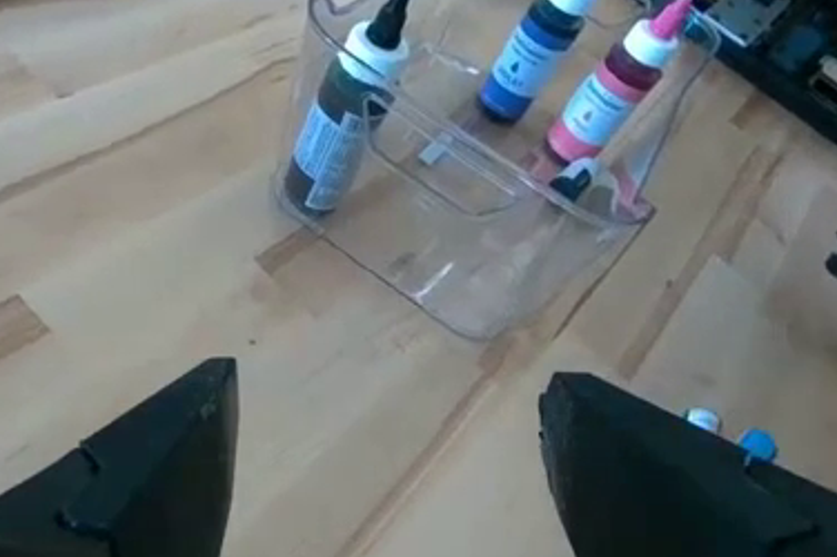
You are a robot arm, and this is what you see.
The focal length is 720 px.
Would moving the small dark food coloring bottle @ (348,108) a bit to the left, as the camera sees it, bring it sideways closer to the blue bottle @ (550,27)?
No.
In this frame rotated by 180 degrees, is the blue bottle @ (550,27) to the right or left of the small dark food coloring bottle @ (348,108)?
Left.
